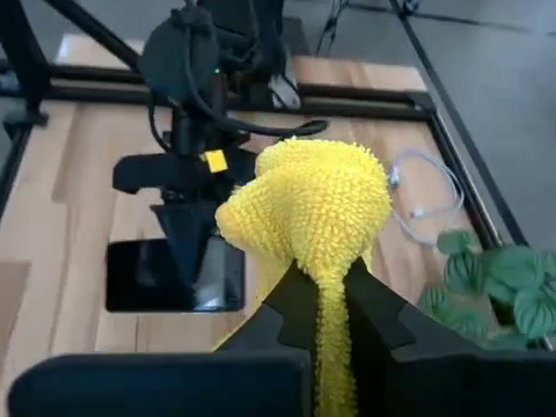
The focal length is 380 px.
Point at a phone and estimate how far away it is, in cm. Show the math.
Pixel: (145, 290)
Endpoints: (106, 275), (243, 273)
Size in the image = √((243 - 106)² + (275 - 273)²) = 137 px
True size ≈ 17.9 cm
Depth = focal length · true size / size in the image = 380 · 17.9 / 137 = 49.6 cm
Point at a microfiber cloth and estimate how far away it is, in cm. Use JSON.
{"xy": [305, 216], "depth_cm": 9.8}
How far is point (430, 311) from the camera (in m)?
0.501
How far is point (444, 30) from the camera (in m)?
2.853
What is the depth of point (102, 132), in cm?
61.9
